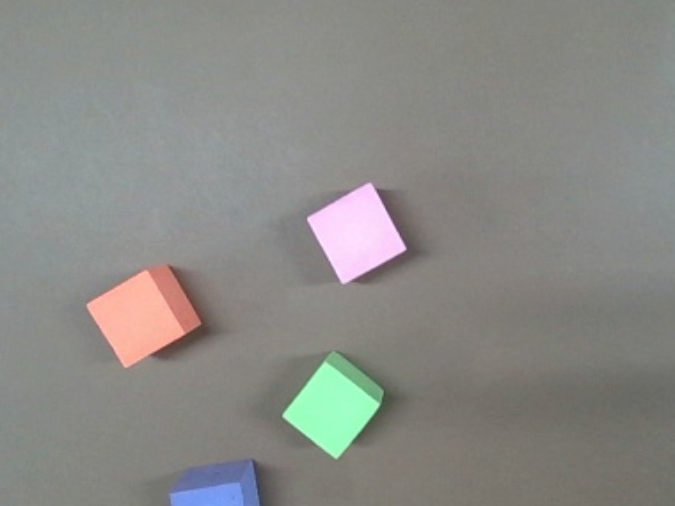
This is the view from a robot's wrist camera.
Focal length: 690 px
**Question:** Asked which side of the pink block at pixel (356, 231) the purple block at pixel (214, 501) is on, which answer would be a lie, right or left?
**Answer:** right

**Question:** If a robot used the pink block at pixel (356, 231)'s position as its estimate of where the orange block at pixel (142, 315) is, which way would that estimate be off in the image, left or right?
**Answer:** right

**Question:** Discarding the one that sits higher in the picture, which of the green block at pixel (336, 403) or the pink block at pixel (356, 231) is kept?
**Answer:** the green block

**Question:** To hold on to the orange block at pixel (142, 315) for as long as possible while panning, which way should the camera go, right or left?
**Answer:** left

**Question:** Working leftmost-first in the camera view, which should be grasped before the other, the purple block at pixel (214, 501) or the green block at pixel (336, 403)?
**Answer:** the purple block

